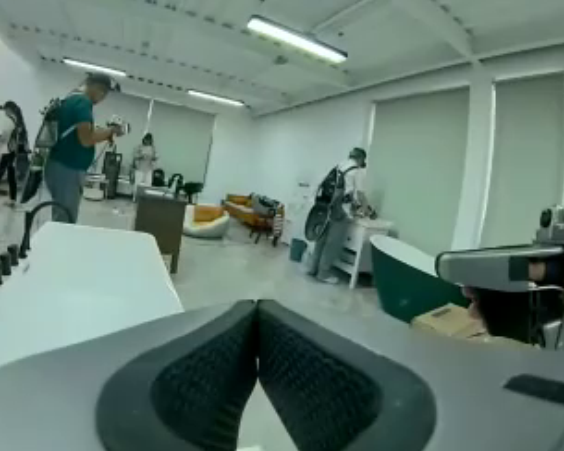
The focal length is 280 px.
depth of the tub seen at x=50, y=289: 0.88 metres
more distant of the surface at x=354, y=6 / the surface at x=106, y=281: the surface at x=354, y=6
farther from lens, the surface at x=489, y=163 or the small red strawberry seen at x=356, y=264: not in frame
